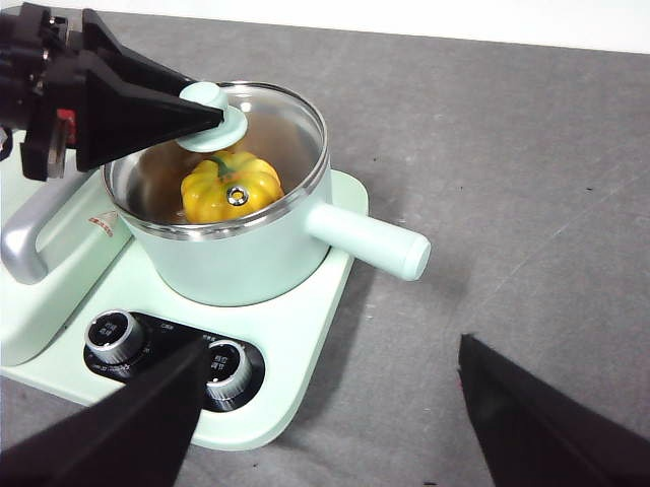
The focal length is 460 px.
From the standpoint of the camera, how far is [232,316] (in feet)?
1.11

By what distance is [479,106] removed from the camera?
0.58 metres

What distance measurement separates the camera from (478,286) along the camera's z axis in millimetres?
407

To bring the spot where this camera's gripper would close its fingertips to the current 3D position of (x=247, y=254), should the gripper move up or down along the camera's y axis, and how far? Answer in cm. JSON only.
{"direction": "up", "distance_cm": 2.2}

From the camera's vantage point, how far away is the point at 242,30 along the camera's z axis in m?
0.75

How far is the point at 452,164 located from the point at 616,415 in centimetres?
28.7

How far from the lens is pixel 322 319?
0.33m

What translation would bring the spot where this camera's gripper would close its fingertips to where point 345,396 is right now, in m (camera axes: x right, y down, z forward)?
(0.009, 0.089, 0.229)

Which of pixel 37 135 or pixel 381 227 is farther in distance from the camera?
pixel 381 227

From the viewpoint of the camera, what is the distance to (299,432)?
1.107 ft

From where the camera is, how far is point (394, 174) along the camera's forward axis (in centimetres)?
50.8

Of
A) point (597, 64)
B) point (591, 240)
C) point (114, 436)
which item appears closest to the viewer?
point (114, 436)

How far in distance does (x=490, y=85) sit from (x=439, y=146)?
144 millimetres

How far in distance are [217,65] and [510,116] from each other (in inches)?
16.58

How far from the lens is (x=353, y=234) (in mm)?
302

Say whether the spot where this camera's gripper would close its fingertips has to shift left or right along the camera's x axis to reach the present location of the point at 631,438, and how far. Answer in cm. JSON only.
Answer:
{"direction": "right", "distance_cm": 4.7}

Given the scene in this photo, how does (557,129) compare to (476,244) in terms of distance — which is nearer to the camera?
(476,244)

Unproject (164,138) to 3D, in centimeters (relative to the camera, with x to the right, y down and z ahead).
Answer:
(-10.1, -6.2, 27.5)

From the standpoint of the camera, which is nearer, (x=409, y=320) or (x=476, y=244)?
(x=409, y=320)

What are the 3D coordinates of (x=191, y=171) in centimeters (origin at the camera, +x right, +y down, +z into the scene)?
(-11.8, -5.8, 38.2)

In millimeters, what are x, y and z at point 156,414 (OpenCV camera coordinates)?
(-36, 35, 93)

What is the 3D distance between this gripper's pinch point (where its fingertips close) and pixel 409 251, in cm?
16.9

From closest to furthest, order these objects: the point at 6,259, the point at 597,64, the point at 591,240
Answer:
the point at 6,259 < the point at 591,240 < the point at 597,64

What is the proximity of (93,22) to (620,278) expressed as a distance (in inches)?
17.43

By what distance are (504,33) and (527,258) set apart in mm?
406

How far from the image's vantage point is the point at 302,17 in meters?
0.74

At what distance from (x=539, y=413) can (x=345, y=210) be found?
240 mm
